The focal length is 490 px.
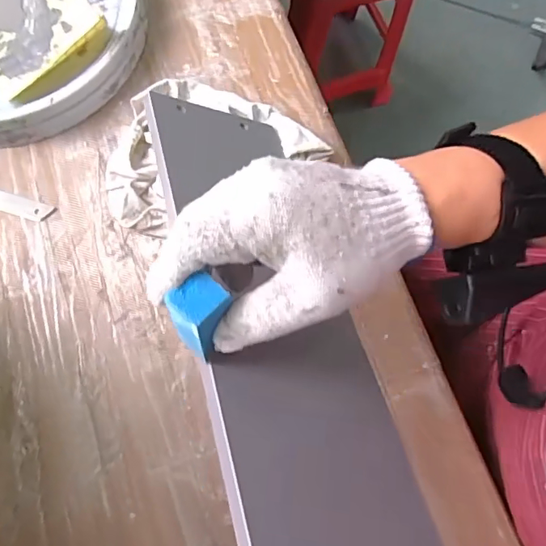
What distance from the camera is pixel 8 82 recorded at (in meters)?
0.449

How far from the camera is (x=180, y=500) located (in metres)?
0.393

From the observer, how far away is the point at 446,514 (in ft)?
1.348

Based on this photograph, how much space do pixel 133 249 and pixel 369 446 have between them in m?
0.264

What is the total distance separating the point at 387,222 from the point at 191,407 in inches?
9.89

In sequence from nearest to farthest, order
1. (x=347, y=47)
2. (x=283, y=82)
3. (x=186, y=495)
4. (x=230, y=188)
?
(x=230, y=188)
(x=186, y=495)
(x=283, y=82)
(x=347, y=47)

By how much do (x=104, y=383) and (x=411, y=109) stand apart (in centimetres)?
131.0

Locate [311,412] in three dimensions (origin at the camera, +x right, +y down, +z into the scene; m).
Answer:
(0.022, 0.083, 0.296)

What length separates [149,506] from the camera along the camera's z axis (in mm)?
390

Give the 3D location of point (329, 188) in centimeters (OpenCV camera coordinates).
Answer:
(2.7, -4.1, 23.9)

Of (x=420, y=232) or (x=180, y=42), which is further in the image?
(x=180, y=42)

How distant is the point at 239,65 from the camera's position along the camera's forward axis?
0.505 metres

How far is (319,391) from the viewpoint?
1.001 ft

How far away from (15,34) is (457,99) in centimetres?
134.0

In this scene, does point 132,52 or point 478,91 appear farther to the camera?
point 478,91

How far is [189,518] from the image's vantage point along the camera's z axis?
0.390m

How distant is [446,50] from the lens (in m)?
1.560

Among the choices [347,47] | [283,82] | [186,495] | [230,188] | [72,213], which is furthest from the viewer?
[347,47]

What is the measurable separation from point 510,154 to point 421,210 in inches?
2.56

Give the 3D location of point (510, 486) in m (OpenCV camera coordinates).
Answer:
(0.190, 0.172, 0.412)

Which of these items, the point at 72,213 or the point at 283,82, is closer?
the point at 72,213

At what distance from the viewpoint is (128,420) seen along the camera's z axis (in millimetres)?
403

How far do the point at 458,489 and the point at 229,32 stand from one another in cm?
48.8
